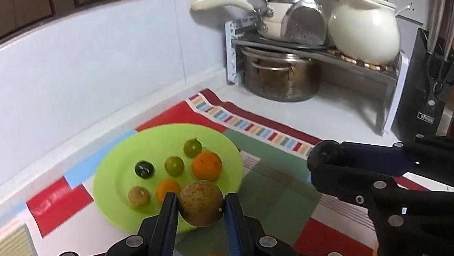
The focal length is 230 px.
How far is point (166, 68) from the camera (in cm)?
42.9
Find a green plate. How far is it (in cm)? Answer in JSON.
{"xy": [153, 145], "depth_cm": 37.4}
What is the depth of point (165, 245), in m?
0.083
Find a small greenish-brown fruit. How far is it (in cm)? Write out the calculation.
Location: (200, 198)
Edge pixels: (201, 180), (201, 226)
Span in the image = 226 − 180 = 46 px
Real span ≈ 2.4 cm
Depth = focal length × real span ÷ span in the image = 230 × 2.4 ÷ 46 = 12.0 cm
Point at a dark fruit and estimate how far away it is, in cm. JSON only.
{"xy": [145, 170], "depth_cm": 31.0}
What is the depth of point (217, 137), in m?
0.360
